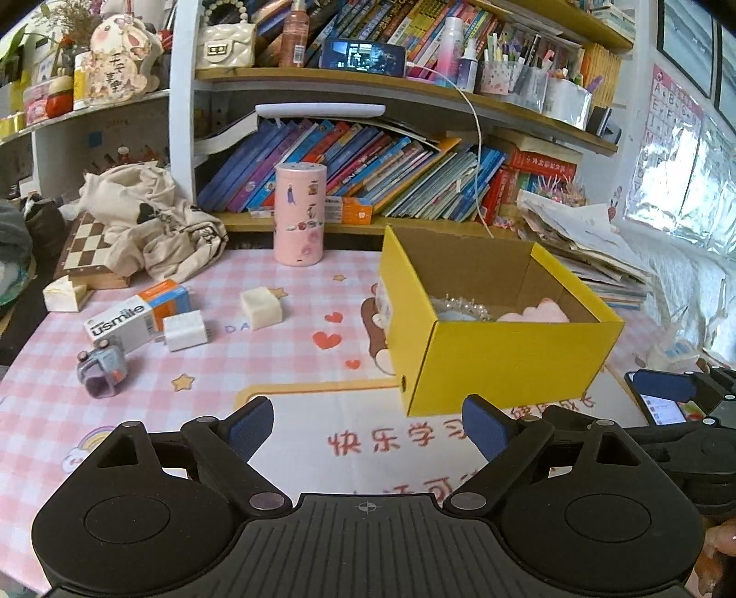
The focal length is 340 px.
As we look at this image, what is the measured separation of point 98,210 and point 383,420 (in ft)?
1.678

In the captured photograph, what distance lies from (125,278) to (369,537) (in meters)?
0.562

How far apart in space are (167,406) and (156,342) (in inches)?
4.41

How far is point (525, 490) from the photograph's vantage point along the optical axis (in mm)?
61

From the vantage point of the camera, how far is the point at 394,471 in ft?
0.918

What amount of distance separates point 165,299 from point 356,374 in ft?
0.837

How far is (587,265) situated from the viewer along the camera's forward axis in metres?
0.588

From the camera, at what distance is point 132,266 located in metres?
0.440

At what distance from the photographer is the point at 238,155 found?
0.582 metres

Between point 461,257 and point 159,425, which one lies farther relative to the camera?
point 461,257

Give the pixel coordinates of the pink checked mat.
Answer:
[54, 414]

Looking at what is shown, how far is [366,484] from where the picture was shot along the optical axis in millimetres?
266

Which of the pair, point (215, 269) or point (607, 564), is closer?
point (607, 564)

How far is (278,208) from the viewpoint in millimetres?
516

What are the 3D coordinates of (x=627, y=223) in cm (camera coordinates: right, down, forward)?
(102.4, -37.6, 104.2)

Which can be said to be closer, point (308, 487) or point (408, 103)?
point (308, 487)

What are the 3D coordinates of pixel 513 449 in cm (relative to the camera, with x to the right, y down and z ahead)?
(3.7, 3.4, 7.9)

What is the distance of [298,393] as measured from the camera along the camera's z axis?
342 mm
